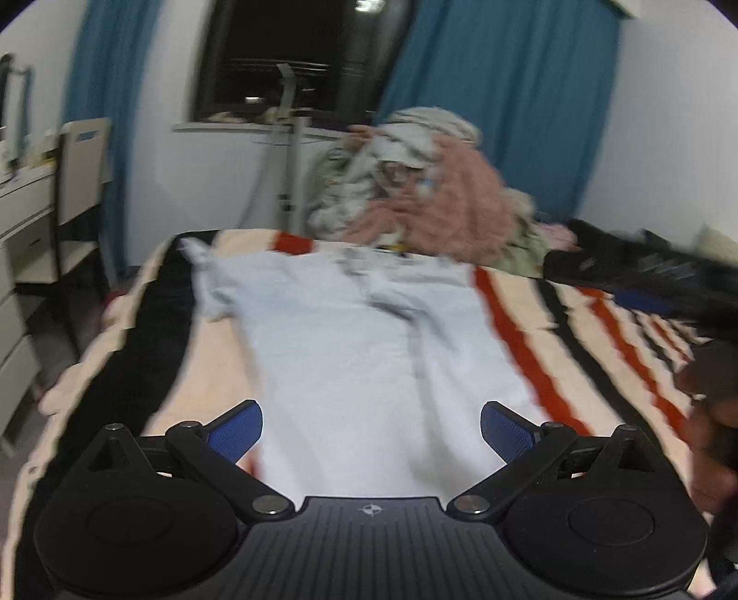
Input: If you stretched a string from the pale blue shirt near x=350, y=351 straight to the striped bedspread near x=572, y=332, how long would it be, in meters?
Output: Looks like 0.541m.
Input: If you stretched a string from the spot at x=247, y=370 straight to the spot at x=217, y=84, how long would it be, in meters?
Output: Looks like 1.724m.
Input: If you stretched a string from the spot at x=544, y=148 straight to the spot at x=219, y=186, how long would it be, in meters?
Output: Looks like 1.816m.
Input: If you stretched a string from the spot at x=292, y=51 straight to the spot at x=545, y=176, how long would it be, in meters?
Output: Looks like 1.605m.
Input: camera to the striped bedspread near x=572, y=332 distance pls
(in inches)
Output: Roughly 27.0in from the viewpoint.
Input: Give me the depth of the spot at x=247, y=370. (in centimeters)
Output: Its depth is about 38.1cm.
